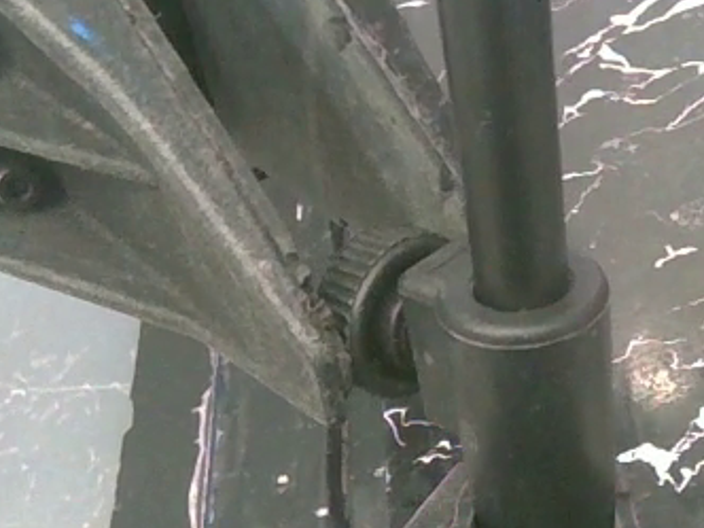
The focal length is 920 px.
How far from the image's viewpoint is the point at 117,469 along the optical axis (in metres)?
0.461

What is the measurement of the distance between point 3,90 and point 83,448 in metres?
0.371

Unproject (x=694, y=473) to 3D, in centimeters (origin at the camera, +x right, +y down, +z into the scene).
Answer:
(11.0, 6.7, 27.9)

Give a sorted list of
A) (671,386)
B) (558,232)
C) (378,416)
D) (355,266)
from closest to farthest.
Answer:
(558,232) < (355,266) < (671,386) < (378,416)

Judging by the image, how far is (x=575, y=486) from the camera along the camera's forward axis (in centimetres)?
10.5

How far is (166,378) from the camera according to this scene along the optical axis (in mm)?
475

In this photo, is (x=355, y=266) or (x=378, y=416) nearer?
(x=355, y=266)

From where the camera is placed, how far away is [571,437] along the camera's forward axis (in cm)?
10.1

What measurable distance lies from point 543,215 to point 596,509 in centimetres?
4.0

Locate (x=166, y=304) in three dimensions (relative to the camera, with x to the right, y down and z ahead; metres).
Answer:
(-0.024, 0.006, 0.135)

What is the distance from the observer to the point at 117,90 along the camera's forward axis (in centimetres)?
11.2

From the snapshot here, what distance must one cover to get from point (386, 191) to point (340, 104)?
1.3cm

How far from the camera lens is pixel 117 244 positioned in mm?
145

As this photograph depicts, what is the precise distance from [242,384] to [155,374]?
0.061m

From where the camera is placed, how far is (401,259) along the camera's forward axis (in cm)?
11.4

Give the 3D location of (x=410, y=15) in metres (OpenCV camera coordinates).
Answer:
(0.035, -0.135, 0.523)

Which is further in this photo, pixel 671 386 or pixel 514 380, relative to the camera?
pixel 671 386

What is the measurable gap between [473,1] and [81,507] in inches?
16.85

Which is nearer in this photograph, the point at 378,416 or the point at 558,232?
the point at 558,232

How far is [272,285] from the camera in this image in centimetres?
10.9

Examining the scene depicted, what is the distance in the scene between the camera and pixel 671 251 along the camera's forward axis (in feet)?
1.089

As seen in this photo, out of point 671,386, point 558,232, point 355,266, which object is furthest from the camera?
point 671,386
